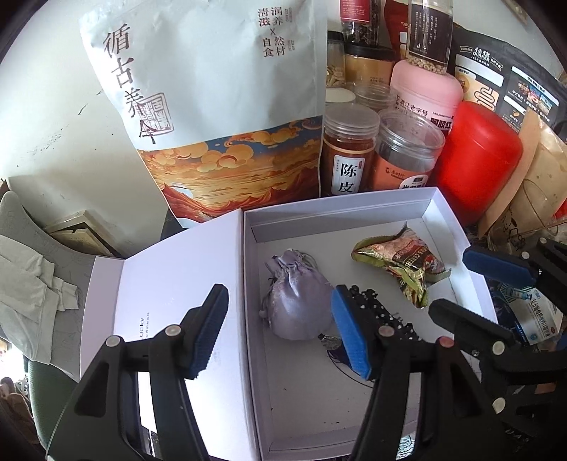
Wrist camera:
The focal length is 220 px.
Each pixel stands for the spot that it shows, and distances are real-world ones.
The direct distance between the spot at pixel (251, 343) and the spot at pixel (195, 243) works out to 11.5 cm.
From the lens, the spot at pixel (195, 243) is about 21.0 cm away.
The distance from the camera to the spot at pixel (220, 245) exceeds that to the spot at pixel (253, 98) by 5.7 cm.
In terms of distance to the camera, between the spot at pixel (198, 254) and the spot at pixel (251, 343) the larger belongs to the spot at pixel (198, 254).
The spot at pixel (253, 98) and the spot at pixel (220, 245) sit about 12.8 cm from each other.
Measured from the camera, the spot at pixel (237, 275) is 17.1 cm away.
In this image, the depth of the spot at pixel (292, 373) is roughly 17.0 cm.
